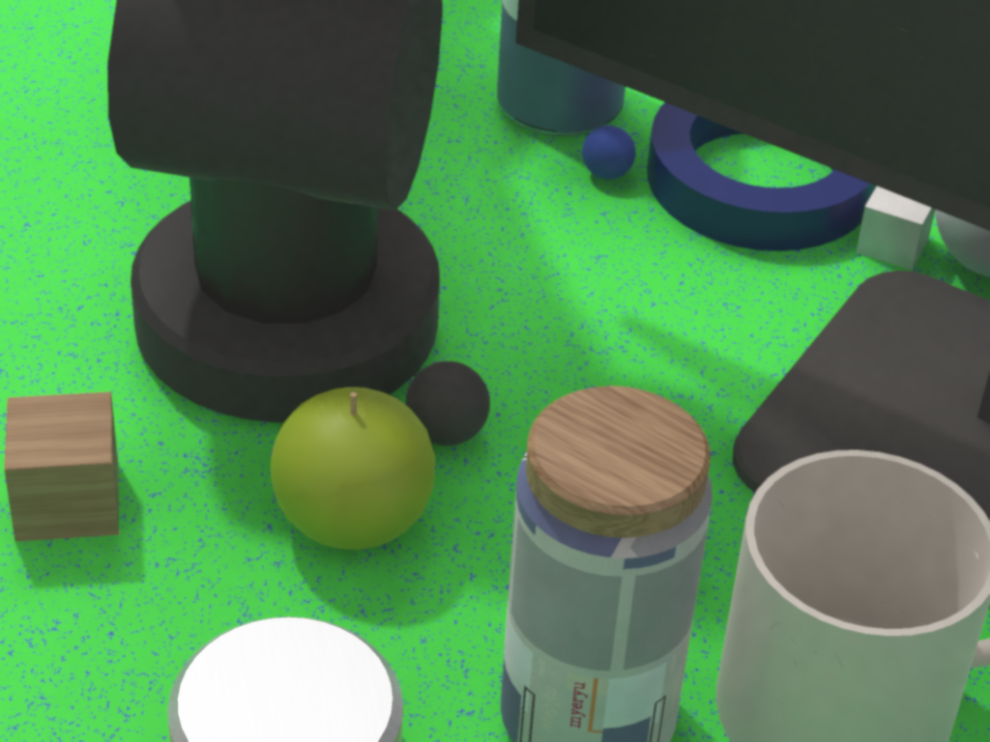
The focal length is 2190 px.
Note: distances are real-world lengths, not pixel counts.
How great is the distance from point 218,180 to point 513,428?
168mm

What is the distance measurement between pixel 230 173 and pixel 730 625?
0.271m

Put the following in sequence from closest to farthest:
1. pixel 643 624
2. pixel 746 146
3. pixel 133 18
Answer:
pixel 643 624 < pixel 133 18 < pixel 746 146

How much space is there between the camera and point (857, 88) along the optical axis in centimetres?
88.1

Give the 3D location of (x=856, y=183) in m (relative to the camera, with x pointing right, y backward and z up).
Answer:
(0.174, -1.055, 0.091)

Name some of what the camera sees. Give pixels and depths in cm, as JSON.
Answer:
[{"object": "jar", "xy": [604, 568], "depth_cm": 73.1}]

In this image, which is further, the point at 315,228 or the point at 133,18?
the point at 315,228

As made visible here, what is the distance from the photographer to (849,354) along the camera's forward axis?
98.4 centimetres

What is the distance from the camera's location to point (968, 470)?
3.058 feet

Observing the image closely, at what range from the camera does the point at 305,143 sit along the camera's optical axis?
859mm

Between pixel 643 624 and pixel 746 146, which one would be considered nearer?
pixel 643 624

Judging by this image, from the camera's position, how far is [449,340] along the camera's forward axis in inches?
39.11

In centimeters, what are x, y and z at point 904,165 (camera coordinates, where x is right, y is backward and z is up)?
(16.6, -88.9, 8.3)

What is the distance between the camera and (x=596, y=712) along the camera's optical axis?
2.564 feet

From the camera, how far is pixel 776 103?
907 mm

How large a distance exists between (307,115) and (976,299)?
34.6 centimetres

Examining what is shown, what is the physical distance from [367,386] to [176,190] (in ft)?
0.599

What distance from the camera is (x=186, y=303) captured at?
95.1 cm
